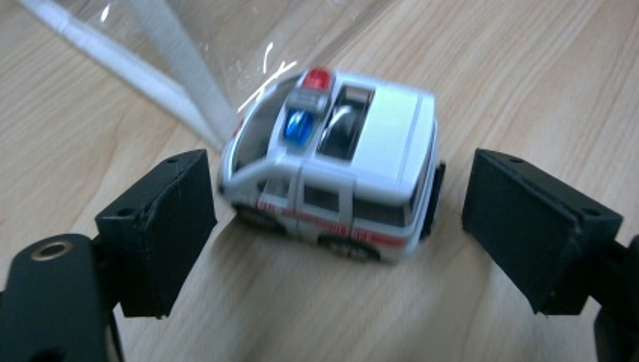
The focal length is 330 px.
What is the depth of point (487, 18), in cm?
13.9
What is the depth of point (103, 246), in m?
0.064
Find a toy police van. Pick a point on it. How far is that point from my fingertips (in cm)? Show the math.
Where the fingertips would meet: at (334, 166), depth: about 10.8 cm
Toy police van: at (332, 175), depth: about 7.3 cm
Forward = object depth - fingertip depth = 7.3 - 10.8 = -3.5 cm
Right of the fingertips: about -0.2 cm
Down from the fingertips: about 0.3 cm
Straight-line distance = sqrt(forward^2 + right^2 + down^2) = sqrt((-3.5)^2 + (-0.2)^2 + 0.3^2) = 3.5 cm
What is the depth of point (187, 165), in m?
0.083
